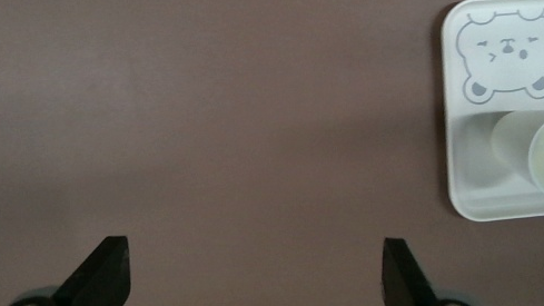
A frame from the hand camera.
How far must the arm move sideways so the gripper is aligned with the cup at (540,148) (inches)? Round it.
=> right 9 inches
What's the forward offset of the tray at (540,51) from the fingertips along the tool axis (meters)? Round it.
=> 0.27 meters
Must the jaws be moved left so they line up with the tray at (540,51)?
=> no
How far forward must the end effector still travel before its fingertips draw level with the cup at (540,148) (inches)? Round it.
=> 8 inches
